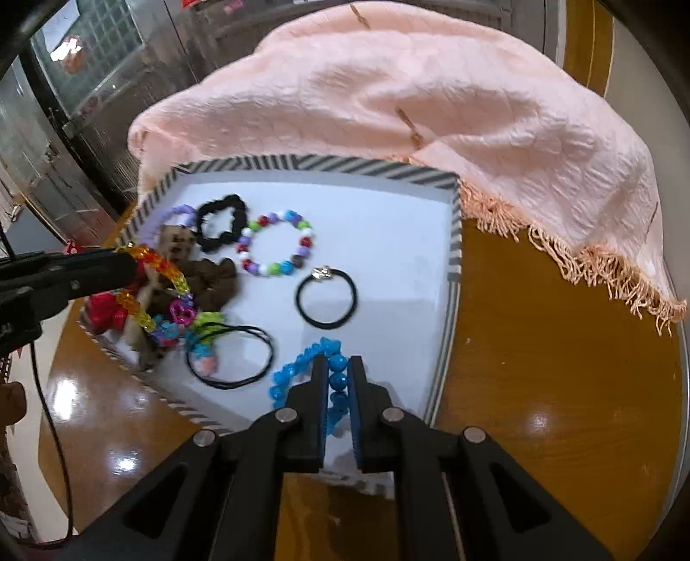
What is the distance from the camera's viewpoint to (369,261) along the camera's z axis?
0.196 meters

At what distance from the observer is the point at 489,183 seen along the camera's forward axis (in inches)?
8.31

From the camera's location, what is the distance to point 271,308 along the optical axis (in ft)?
0.627

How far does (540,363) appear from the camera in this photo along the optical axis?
0.141 meters

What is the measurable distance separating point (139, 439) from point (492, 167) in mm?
406

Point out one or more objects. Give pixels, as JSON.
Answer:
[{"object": "blue bead bracelet", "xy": [302, 367]}]

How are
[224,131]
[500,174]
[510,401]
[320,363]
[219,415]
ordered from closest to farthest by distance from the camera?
[320,363], [510,401], [219,415], [500,174], [224,131]

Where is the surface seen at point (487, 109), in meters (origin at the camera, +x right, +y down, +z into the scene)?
(0.133, -0.159, 0.156)

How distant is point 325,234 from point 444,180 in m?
0.110

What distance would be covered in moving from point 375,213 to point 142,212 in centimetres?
26.7

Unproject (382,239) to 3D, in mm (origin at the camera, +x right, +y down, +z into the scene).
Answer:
(39, -44, 203)

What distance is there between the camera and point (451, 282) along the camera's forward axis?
0.151 meters

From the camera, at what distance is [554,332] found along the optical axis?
0.486ft

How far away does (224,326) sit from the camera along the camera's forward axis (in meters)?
0.181

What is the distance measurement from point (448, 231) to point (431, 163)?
0.090m

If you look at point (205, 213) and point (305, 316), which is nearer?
point (305, 316)

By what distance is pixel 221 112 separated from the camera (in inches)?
9.21

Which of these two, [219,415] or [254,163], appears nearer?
[219,415]
